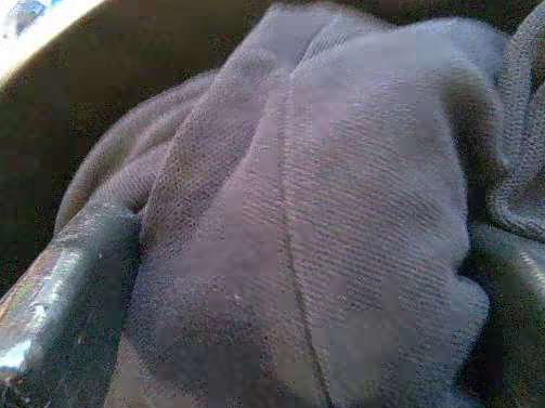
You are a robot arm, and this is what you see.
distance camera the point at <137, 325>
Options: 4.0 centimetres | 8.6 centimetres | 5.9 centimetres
8.6 centimetres
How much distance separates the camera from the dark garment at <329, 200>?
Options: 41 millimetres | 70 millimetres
70 millimetres
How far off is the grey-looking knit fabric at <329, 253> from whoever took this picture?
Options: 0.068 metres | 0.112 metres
0.068 metres
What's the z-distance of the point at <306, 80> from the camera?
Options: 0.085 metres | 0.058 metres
0.085 metres
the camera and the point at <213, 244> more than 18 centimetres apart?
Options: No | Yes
No
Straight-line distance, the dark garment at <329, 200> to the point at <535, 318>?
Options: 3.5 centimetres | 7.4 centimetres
3.5 centimetres
